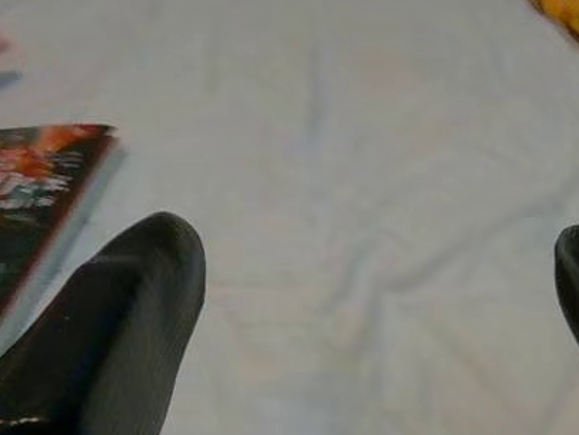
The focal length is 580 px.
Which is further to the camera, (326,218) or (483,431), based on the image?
(326,218)

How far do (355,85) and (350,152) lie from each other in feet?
0.383

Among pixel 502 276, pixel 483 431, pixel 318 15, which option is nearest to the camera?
pixel 483 431

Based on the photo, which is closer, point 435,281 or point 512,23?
point 435,281

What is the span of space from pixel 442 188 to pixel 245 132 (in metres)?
0.162

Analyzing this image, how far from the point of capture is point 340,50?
58.4cm

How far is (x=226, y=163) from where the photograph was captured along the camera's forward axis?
0.422 metres

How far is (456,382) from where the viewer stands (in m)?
0.272

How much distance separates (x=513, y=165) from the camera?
1.328 feet

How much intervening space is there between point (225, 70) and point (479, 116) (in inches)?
9.44

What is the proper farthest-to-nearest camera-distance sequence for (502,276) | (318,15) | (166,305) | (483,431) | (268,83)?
(318,15) > (268,83) > (502,276) > (483,431) > (166,305)

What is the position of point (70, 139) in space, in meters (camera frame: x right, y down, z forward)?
(-0.153, -0.055, 0.419)

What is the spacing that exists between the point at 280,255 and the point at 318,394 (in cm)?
9.3

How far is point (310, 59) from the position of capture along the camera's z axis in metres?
0.566

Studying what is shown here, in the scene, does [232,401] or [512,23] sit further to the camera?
[512,23]

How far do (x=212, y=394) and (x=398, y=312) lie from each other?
0.102m

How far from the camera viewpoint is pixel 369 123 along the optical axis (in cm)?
46.1

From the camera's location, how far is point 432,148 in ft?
1.401

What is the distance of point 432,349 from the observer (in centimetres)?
28.6

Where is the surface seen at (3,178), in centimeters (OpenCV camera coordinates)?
(-18.3, -2.6, 38.8)

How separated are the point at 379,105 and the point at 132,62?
0.252 metres

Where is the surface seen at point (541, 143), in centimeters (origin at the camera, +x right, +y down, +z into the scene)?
(19.1, -5.5, 42.5)

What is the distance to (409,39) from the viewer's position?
60.2cm
